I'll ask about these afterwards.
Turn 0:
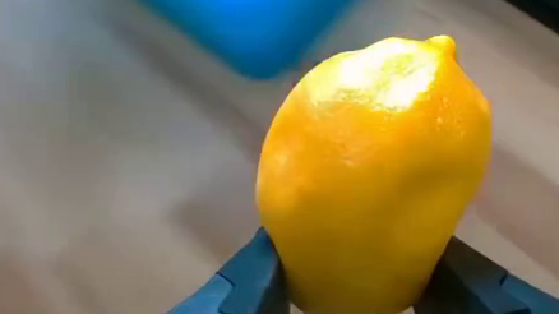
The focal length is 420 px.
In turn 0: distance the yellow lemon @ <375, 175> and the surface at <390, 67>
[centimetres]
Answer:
about 2.2 cm
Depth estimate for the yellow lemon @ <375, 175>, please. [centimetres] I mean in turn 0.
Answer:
about 7.1 cm
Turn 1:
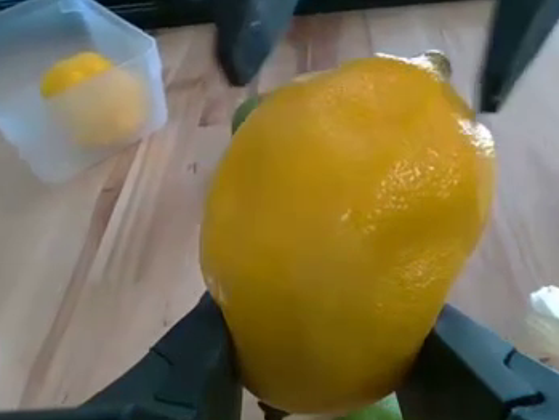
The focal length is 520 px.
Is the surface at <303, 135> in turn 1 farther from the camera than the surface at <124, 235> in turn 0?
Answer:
no
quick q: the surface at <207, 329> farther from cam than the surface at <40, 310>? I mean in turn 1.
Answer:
no
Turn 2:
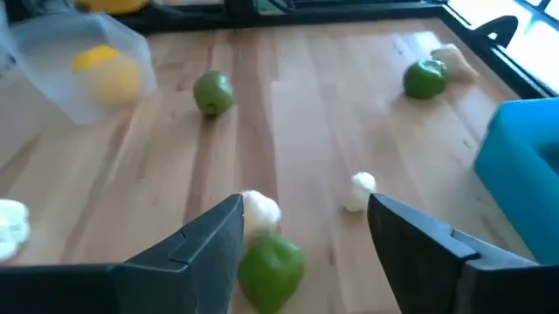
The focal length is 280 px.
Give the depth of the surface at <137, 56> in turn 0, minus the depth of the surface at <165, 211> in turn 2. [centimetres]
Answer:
-4.7 cm
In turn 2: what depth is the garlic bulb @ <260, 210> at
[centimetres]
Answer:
about 21.9 cm
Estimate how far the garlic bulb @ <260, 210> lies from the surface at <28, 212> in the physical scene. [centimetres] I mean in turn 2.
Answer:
about 22.7 cm
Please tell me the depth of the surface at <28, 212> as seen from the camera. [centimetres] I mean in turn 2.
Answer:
about 26.4 cm
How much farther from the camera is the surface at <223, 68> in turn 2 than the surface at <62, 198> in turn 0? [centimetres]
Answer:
22.6 cm
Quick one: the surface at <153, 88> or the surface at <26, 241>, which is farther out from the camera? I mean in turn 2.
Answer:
the surface at <153, 88>
